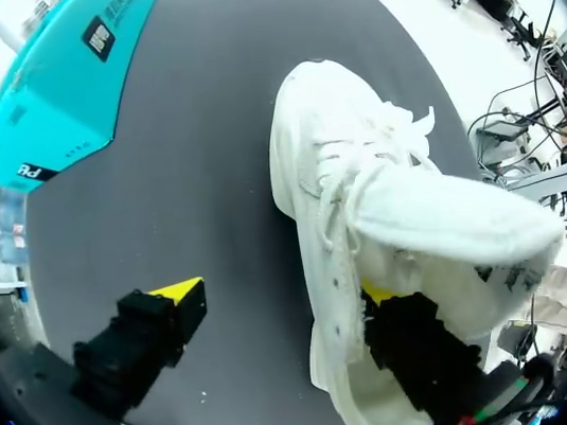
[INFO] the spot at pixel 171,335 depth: 6.6 centimeters
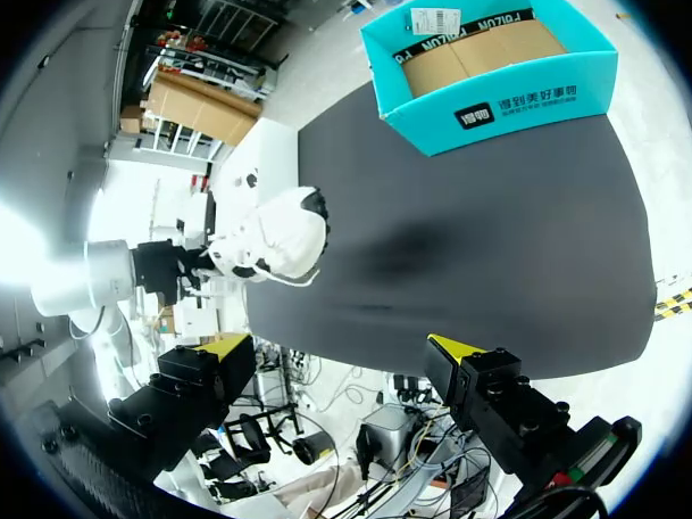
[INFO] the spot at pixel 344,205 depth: 56.0 centimeters
